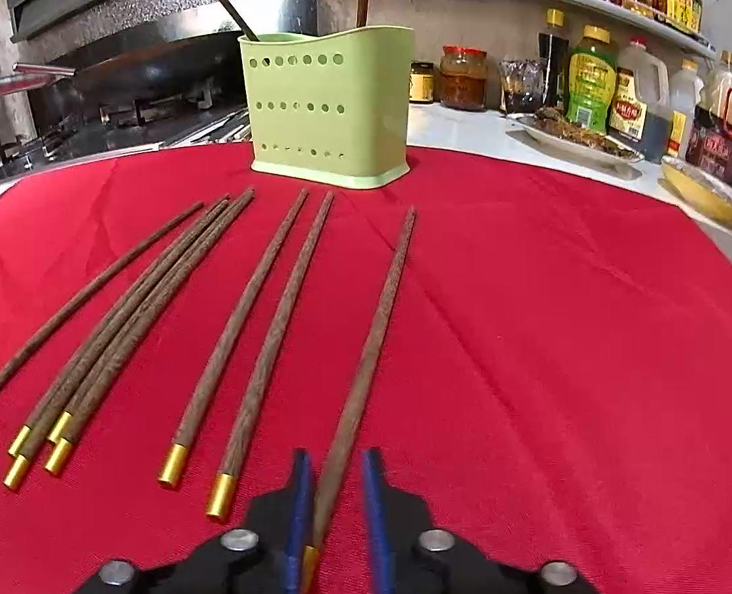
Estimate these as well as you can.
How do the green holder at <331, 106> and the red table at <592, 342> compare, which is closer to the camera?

The red table, it seems.

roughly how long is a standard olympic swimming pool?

an olympic swimming pool is 50 metres long.

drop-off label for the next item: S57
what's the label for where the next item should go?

the next item should go to S57.

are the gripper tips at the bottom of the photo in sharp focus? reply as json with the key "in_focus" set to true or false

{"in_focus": false}

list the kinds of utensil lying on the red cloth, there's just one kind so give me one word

chopsticks

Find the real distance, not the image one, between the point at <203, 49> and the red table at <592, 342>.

Close to 27.0 in.

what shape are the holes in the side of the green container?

small and round

